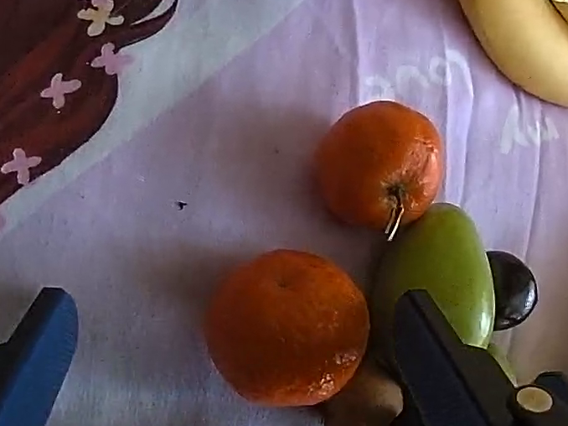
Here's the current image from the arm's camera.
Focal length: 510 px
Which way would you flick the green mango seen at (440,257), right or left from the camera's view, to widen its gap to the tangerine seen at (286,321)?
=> right
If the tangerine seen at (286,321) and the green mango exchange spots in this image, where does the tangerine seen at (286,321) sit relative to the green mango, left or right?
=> right
